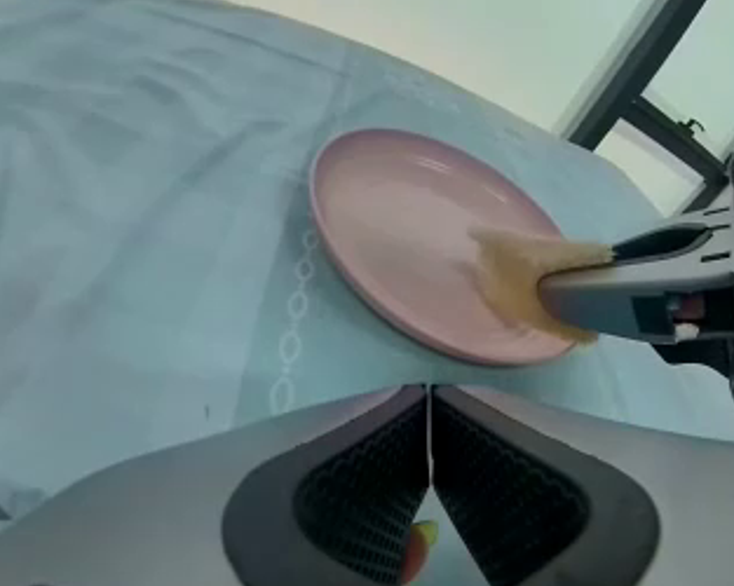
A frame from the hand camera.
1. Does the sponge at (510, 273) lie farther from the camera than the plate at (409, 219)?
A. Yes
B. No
B.
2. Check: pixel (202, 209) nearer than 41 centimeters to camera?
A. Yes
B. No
A.
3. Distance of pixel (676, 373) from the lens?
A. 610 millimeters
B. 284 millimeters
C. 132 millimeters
B.
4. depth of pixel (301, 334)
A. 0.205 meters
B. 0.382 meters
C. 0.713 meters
A.
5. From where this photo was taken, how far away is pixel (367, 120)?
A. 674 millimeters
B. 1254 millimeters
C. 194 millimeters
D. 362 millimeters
D.
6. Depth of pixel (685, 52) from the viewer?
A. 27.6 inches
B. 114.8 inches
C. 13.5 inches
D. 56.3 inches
A.
